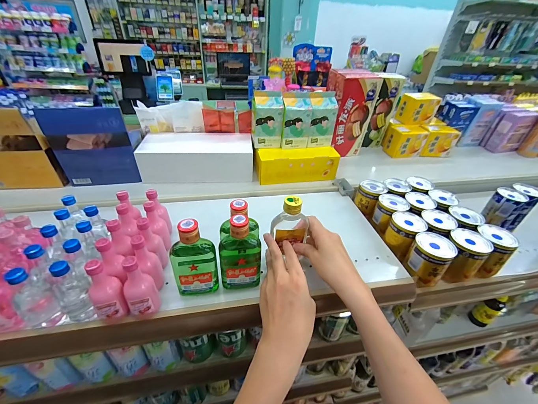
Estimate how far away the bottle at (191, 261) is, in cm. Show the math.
Edges: (187, 218), (198, 294)
Actual span ≈ 11.4 cm
Apparent span = √((198 − 187)² + (294 − 218)²) = 77 px
Focal length ≈ 240 px
Depth = focal length × actual span / apparent span = 240 × 11.4 / 77 = 35.5 cm
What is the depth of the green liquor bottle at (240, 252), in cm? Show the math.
Edges: (239, 214), (239, 288)
Actual span ≈ 11.1 cm
Apparent span = 288 − 214 = 74 px
Depth = focal length × actual span / apparent span = 240 × 11.1 / 74 = 36.0 cm
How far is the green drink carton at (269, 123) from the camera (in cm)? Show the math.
Edges: (267, 91), (267, 148)
Actual span ≈ 15.1 cm
Apparent span = 148 − 91 = 57 px
Depth = focal length × actual span / apparent span = 240 × 15.1 / 57 = 63.6 cm
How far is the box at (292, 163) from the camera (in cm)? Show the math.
Edges: (255, 166), (339, 164)
Actual span ≈ 22.9 cm
Apparent span = √((339 − 255)² + (166 − 164)²) = 84 px
Depth = focal length × actual span / apparent span = 240 × 22.9 / 84 = 65.4 cm
